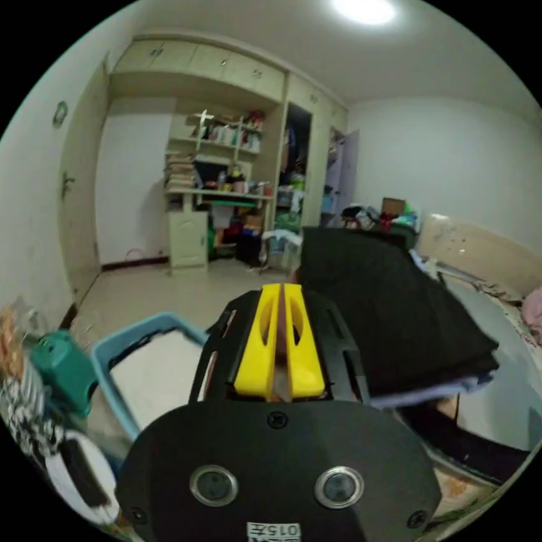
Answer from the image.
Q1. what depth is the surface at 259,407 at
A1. Depth: 1.8 inches.

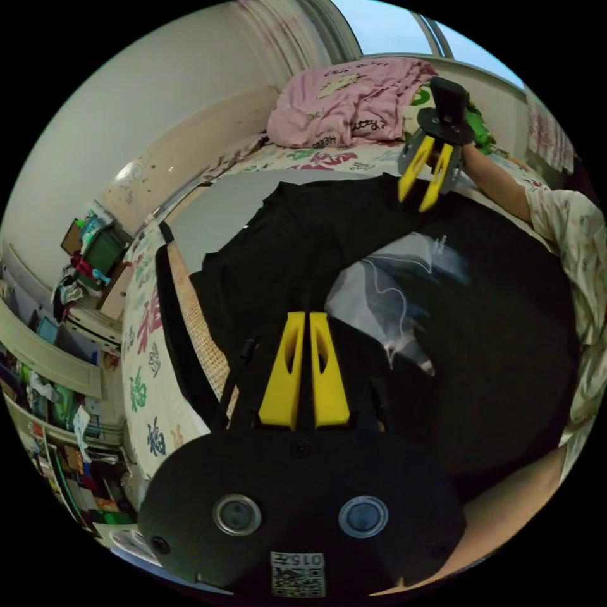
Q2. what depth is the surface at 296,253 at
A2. Depth: 11.1 inches.

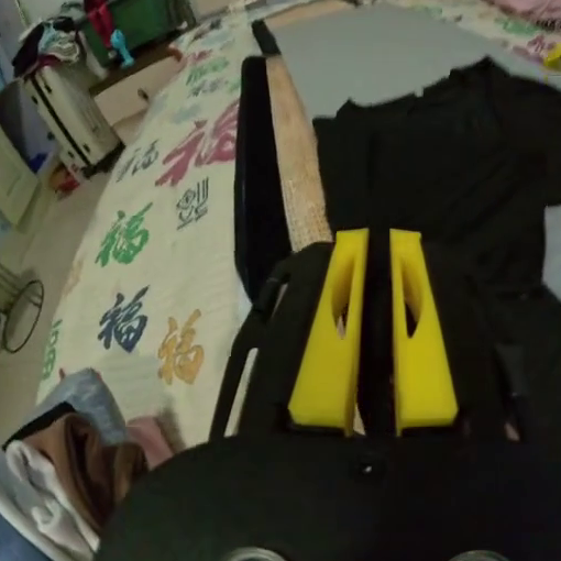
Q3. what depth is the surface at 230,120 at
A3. Depth: 19.6 inches.

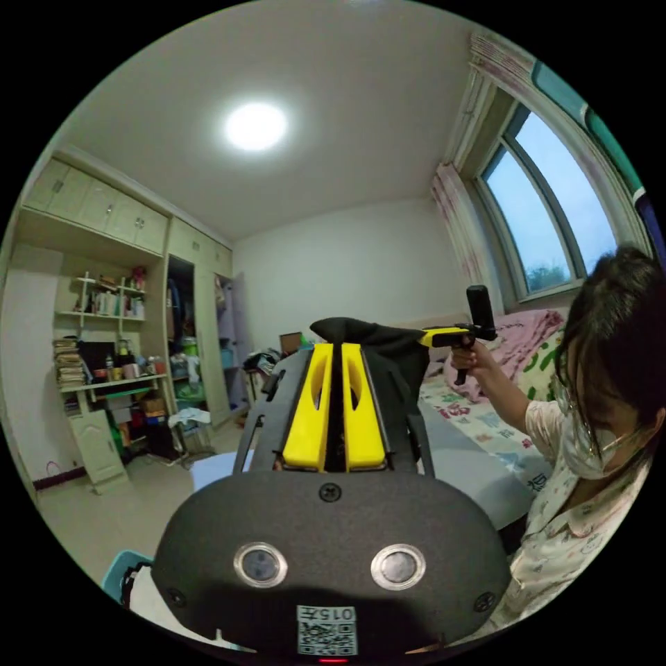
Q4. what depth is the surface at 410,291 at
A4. Depth: 102.4 inches.

